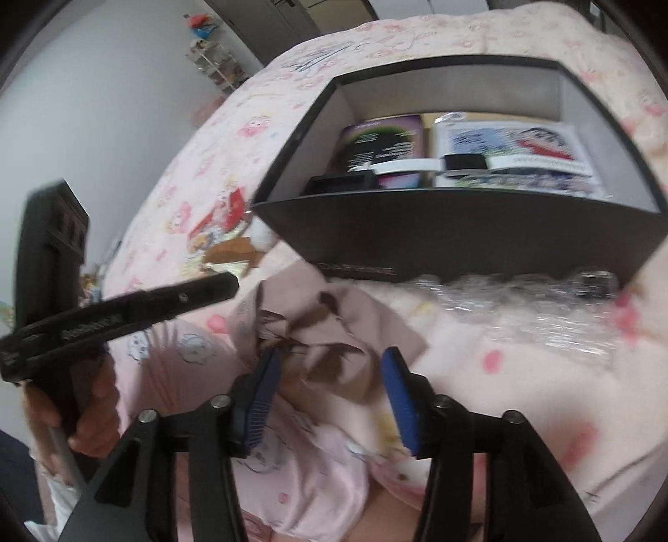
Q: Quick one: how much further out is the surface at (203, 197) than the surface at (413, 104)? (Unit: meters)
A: It's 0.213 meters deeper.
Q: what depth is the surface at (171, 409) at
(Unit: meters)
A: Looks like 0.167 meters.
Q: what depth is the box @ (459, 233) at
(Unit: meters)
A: About 0.133 meters from the camera.
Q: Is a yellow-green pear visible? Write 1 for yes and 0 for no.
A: 0
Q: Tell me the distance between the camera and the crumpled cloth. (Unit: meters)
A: The camera is 0.185 meters from the crumpled cloth.
